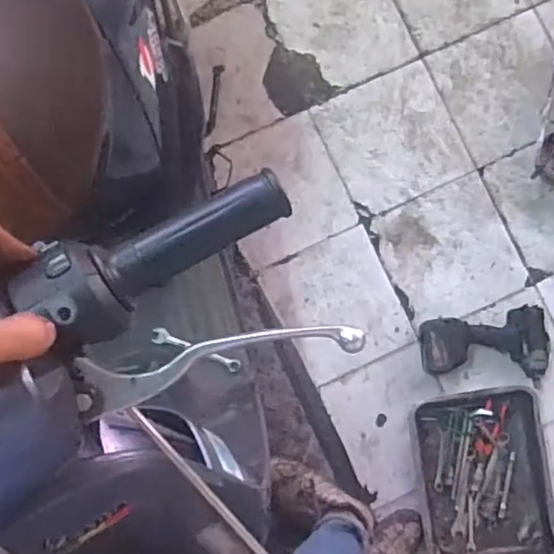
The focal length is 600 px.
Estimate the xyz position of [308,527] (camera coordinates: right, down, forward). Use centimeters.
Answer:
(6.6, 52.2, 122.7)

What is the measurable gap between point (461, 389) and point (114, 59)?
0.96 meters

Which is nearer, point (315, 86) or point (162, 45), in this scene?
point (162, 45)

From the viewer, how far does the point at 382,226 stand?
1.41m

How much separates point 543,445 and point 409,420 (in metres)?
0.31

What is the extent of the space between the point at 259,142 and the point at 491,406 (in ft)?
2.65

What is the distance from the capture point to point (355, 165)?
4.651 ft

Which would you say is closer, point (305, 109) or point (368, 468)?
point (368, 468)

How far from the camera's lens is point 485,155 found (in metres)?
1.40

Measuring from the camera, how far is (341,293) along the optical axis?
4.570 ft

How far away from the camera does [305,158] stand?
1.43 metres

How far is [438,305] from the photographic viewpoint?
53.60 inches

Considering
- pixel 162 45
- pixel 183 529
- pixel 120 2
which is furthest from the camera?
pixel 162 45

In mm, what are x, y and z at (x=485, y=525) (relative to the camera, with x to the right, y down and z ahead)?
(473, 563, 1291)

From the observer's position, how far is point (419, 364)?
1.35 metres

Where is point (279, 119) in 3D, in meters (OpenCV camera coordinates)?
(0.012, -0.369, 1.461)

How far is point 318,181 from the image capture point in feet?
4.69

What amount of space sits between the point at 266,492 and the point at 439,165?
939mm

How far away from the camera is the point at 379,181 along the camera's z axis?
1.42 meters

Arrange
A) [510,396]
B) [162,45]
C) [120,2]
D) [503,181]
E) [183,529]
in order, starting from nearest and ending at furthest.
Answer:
[183,529]
[120,2]
[162,45]
[510,396]
[503,181]

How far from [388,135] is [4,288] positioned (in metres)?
1.19

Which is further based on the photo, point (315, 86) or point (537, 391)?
point (315, 86)

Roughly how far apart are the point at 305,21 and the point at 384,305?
69.6 centimetres
